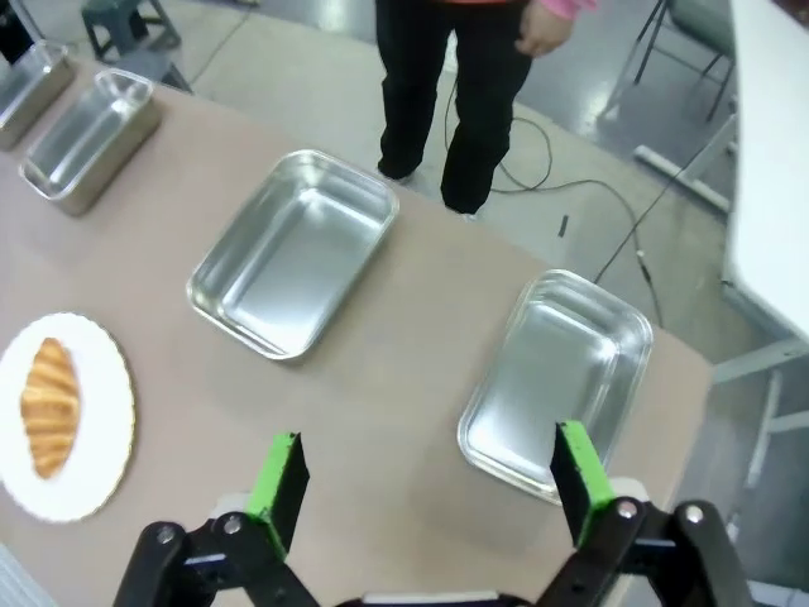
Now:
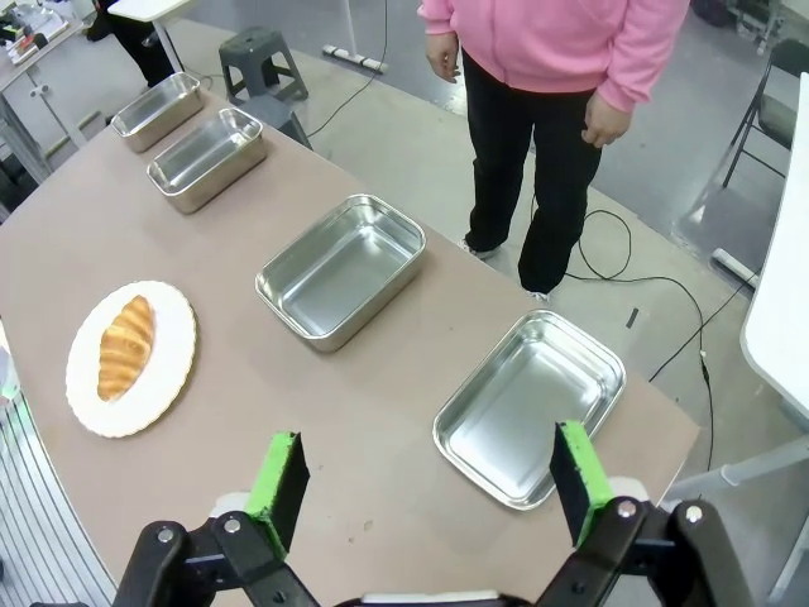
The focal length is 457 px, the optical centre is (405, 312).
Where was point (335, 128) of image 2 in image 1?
[217, 70]
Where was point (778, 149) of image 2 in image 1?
[686, 43]
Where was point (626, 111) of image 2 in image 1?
[569, 19]
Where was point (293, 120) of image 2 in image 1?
[173, 71]
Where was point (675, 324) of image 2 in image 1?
[607, 226]
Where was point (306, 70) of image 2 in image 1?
[176, 15]
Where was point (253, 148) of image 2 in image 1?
[144, 116]
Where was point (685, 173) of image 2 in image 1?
[595, 73]
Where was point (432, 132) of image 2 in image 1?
[323, 58]
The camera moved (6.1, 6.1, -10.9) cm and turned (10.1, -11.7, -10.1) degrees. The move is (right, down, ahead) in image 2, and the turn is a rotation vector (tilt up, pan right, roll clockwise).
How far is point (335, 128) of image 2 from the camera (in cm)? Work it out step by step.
Same point in image 1: (217, 70)
Lens distortion: too large to triangulate
Estimated depth ≈ 211.6 cm
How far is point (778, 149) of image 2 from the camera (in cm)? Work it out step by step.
Same point in image 1: (686, 43)
Lens distortion: too large to triangulate
Estimated depth ≈ 188.6 cm
